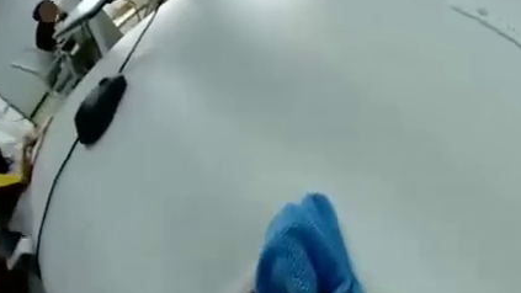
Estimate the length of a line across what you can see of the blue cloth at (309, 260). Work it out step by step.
Physical size ≈ 4.9 cm
Endpoints: (255, 281), (345, 248)
Apparent size = √((345 − 255)² + (281 − 248)²) = 96 px
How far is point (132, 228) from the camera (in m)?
0.18
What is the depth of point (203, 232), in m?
0.17
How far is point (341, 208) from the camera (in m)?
0.15
